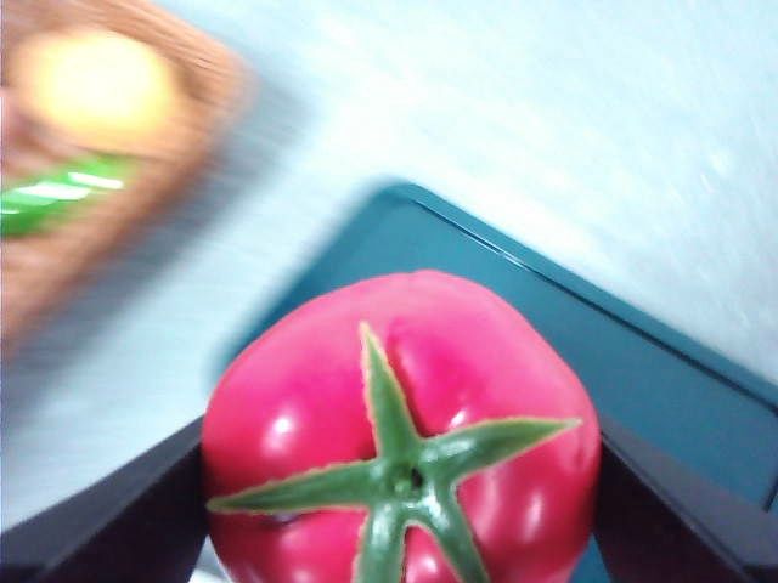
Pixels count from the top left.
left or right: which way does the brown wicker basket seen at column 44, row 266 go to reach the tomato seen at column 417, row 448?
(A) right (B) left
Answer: (A) right
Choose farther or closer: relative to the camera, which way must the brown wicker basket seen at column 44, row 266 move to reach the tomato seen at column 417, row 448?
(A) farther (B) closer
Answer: (B) closer
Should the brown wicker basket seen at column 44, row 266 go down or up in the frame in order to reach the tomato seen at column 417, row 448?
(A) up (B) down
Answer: (B) down
